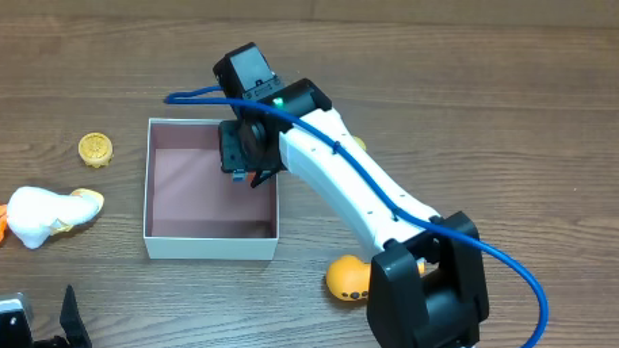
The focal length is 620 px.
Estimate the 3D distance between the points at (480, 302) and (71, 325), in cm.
43.9
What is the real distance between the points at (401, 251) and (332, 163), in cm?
11.7
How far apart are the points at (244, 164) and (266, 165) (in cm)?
2.9
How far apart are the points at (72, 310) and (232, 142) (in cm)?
29.4
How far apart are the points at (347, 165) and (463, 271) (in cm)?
14.0
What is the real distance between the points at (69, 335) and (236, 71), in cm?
35.6
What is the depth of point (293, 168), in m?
0.64
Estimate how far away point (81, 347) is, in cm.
73.7
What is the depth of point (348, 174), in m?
0.57
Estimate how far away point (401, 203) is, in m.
0.54
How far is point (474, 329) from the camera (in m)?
0.56
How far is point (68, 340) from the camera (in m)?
0.72
